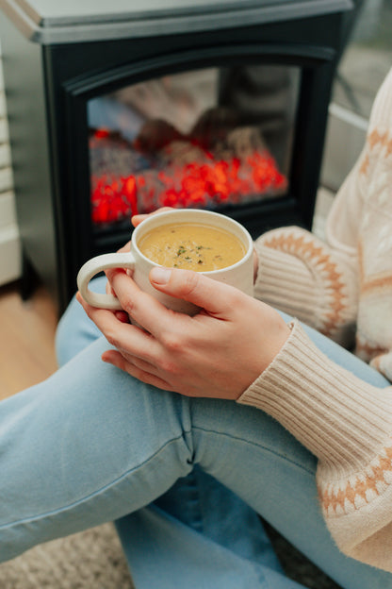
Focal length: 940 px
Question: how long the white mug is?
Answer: 5.1 inches

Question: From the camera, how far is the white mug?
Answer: 26.6 inches

